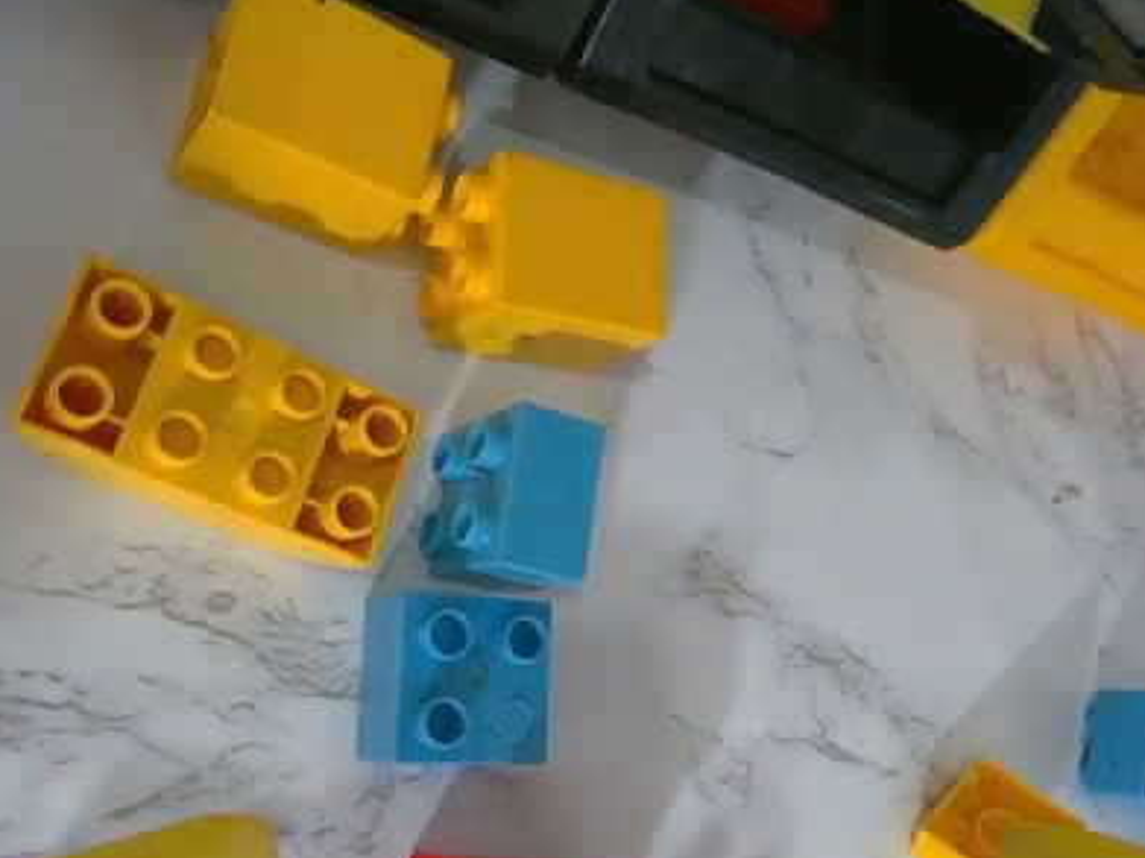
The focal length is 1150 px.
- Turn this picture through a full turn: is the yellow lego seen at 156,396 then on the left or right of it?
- Left.
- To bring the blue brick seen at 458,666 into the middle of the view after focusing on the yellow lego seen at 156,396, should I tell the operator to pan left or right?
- Right.
